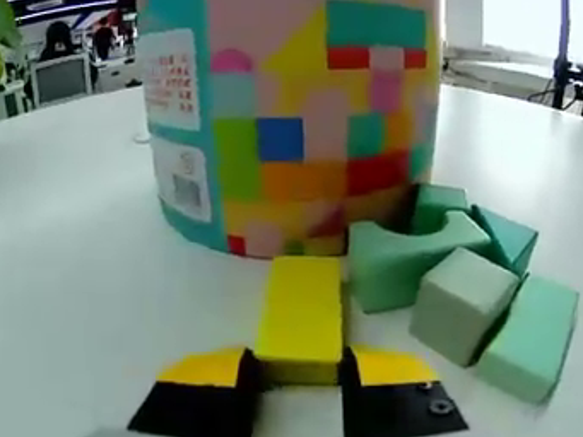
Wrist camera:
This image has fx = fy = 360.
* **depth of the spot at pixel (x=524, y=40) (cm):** 341.7
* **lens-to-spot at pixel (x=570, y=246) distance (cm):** 17.9
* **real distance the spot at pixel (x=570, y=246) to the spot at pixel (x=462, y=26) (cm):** 498.0
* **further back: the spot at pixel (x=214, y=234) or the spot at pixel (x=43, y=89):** spot at pixel (x=43, y=89)
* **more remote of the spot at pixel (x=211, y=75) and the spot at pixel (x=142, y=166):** spot at pixel (x=142, y=166)
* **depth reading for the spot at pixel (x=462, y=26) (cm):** 390.1
